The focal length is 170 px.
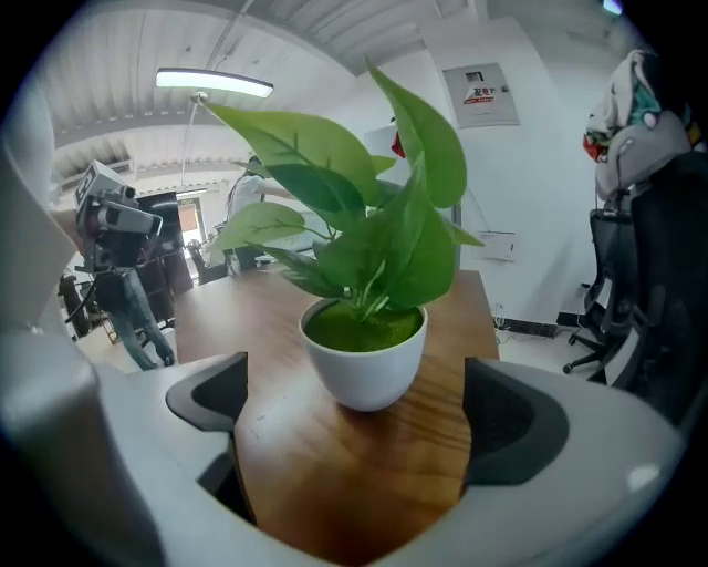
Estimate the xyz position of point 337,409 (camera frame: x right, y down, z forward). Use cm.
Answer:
(-1.2, 11.1, 12.2)

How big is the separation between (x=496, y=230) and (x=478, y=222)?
14.1 centimetres

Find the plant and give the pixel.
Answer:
[364,339]

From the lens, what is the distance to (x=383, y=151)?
883mm

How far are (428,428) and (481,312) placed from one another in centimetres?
20.6

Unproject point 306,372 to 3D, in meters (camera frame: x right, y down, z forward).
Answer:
(-0.049, 0.101, 0.165)

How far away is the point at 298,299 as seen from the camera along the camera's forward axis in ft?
1.197

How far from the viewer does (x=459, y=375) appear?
134 mm

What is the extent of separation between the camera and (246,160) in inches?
121.28

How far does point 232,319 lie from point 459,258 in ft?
4.522

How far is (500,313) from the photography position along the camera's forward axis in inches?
41.04

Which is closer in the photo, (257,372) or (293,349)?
(257,372)

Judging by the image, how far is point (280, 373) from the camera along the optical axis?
164mm

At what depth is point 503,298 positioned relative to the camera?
1.008 m

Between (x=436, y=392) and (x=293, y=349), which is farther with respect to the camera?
(x=293, y=349)

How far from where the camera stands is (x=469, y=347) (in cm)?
16.6

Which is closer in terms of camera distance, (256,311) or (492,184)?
(256,311)

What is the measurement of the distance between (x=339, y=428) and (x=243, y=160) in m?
4.895
